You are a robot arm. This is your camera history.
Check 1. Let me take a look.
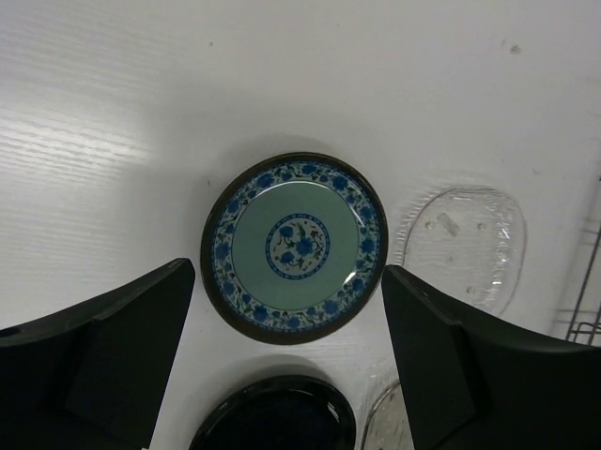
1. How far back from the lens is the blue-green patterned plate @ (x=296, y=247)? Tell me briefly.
29.1cm, roughly.
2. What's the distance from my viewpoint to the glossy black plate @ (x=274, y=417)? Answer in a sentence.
It's about 30.8cm away.
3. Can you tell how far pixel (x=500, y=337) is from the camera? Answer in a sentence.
Its depth is about 7.4cm.
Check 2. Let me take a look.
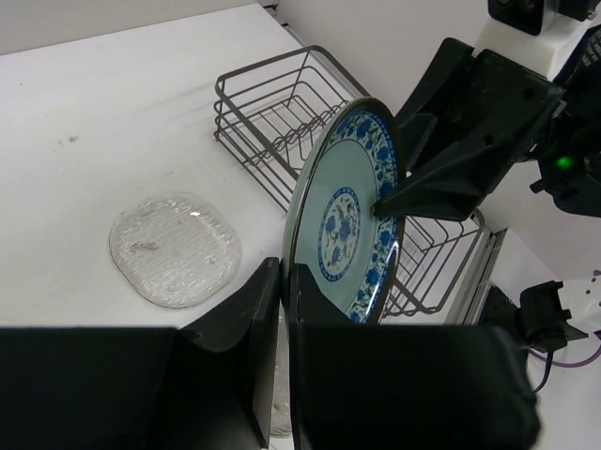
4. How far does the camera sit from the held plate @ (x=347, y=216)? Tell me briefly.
Maybe 21.4cm.
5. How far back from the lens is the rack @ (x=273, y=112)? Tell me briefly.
Roughly 64.8cm from the viewpoint.
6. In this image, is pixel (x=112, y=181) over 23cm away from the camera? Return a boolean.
true
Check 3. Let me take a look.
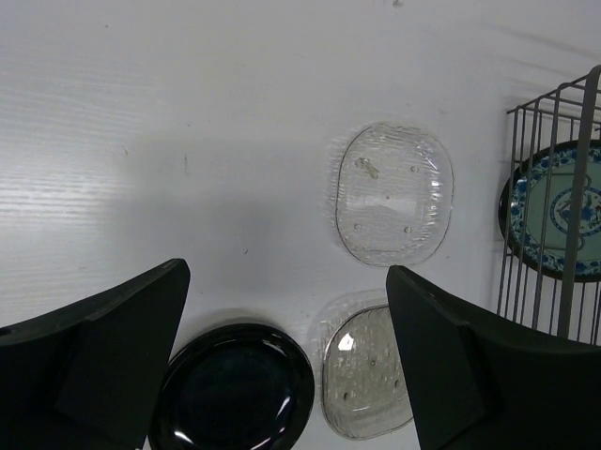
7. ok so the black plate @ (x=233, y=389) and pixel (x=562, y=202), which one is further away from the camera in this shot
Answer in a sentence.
Pixel (x=562, y=202) is further away.
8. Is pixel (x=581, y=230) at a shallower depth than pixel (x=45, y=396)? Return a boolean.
false
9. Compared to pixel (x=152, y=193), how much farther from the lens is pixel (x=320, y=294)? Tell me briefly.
About 6.9cm.
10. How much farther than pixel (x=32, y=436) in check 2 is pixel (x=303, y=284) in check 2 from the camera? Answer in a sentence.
I'd say 8.6cm.
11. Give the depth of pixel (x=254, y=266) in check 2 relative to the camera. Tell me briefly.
Somewhere near 48.8cm.
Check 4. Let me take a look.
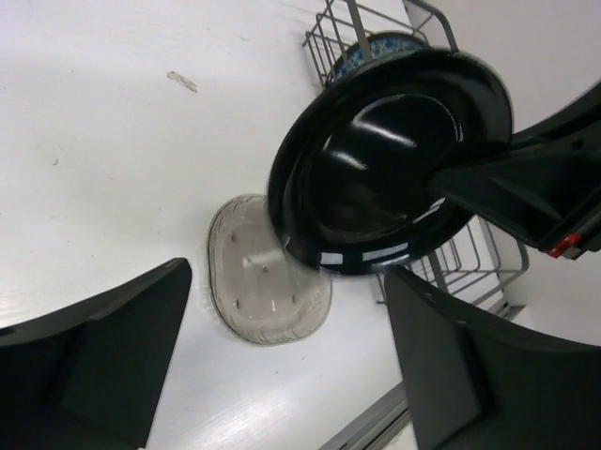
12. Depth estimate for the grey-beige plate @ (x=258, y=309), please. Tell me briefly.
Estimated at 35.0cm.
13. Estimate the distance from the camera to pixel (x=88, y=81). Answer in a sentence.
That's 30.1cm.
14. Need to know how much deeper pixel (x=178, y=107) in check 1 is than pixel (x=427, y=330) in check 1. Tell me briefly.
Around 14.9cm, I think.
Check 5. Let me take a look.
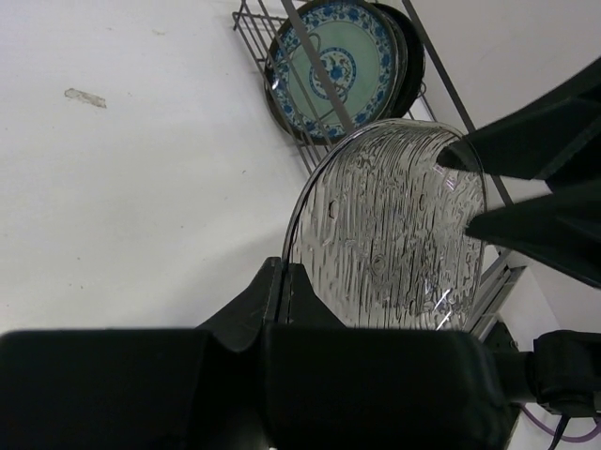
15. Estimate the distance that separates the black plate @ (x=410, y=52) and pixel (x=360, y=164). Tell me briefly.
27.7cm
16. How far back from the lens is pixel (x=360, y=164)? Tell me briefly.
Somewhere near 16.3cm.
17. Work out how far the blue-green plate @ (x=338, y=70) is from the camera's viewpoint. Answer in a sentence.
I'd estimate 39.0cm.
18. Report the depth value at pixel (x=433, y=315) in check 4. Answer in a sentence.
Its depth is about 9.6cm.
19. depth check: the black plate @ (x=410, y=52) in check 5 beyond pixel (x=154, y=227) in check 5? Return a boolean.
true
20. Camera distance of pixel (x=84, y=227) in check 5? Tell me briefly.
Close to 26.9cm.
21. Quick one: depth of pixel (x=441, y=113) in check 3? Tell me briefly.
Looks like 39.9cm.
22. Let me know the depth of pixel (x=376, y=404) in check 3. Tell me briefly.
40.5cm, roughly.
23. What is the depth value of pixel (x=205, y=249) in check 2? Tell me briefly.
46.7cm from the camera.
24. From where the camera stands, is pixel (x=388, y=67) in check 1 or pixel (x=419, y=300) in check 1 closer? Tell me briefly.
Pixel (x=419, y=300) in check 1, by the look of it.
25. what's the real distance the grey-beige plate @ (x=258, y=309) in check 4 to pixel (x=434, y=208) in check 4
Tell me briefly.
Around 18.7cm.
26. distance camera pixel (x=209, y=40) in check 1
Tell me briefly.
24.3cm, roughly.
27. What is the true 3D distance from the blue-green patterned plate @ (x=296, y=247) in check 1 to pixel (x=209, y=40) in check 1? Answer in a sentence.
It comes to 15.8cm.
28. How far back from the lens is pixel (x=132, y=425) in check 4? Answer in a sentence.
It's roughly 10.2cm from the lens.
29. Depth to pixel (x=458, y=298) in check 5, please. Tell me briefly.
Around 20.8cm.
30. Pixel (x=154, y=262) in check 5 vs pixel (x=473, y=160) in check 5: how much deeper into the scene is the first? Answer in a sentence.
The gap is 9.8cm.
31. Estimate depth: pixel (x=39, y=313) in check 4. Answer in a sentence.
It's about 24.2cm away.
